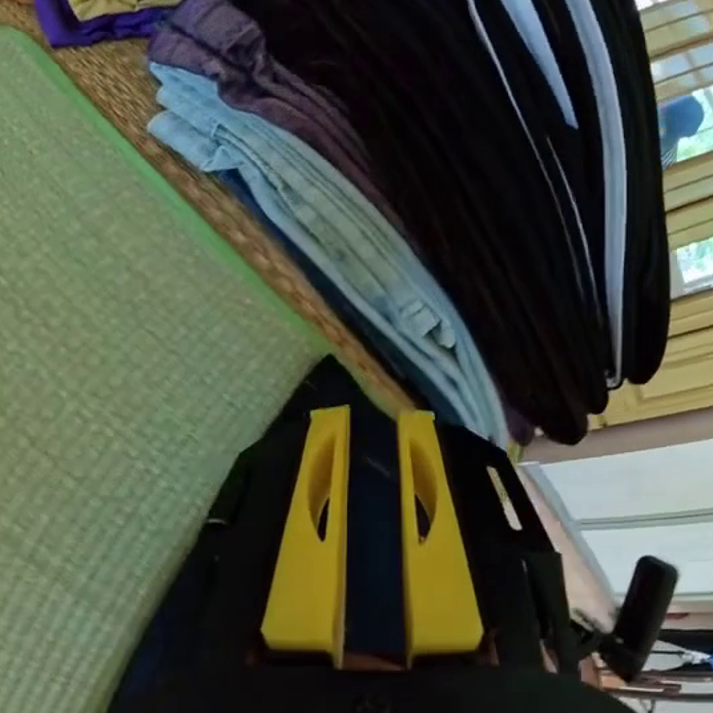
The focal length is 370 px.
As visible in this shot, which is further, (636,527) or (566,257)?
(636,527)

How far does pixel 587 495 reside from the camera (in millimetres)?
1615

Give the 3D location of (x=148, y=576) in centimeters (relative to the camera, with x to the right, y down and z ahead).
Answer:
(-11.9, 11.6, 16.5)

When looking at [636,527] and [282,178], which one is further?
[636,527]

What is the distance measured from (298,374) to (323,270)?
8.2cm

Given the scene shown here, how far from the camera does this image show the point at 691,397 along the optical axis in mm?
1123

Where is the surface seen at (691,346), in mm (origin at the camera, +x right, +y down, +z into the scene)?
(1181, -97, 1017)

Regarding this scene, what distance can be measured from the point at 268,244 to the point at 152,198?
0.10 m

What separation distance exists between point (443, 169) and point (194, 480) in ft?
0.79

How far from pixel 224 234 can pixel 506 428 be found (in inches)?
12.11

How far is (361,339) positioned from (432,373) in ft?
0.23

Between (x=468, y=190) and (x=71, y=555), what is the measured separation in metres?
0.31

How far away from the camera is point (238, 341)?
252 millimetres

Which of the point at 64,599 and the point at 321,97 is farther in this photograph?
the point at 321,97

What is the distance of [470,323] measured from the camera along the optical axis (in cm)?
28.6

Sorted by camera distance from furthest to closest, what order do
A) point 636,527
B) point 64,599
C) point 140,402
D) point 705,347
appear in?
point 636,527, point 705,347, point 140,402, point 64,599

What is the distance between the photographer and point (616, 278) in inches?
8.76

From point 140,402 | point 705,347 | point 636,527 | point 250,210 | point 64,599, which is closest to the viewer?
point 64,599

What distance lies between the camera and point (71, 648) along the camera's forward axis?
120 millimetres

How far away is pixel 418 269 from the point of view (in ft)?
0.88

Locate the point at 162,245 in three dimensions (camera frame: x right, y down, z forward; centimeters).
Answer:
(-13.2, -8.1, 23.8)

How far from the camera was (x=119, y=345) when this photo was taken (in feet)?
0.65

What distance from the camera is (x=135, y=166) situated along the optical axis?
0.24 meters
